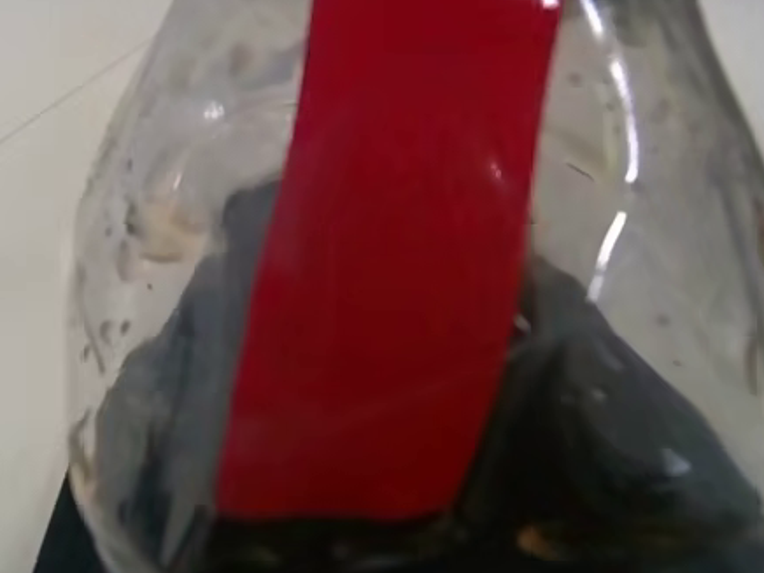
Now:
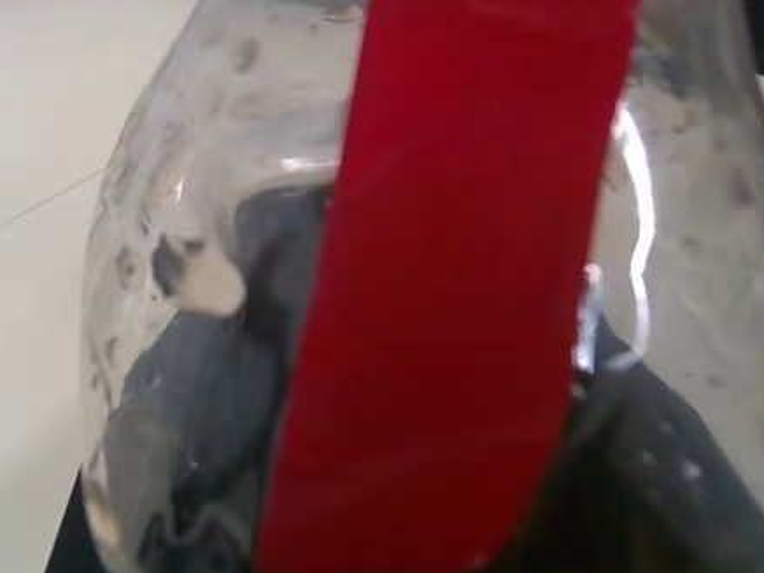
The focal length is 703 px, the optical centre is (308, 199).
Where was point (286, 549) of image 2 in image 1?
moved
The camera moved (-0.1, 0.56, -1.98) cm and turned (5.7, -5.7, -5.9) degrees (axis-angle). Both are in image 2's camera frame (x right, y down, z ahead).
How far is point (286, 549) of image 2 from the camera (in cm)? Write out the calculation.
In image 1: it moved, so can't triangulate
Depth by eye ≈ 6.4 cm
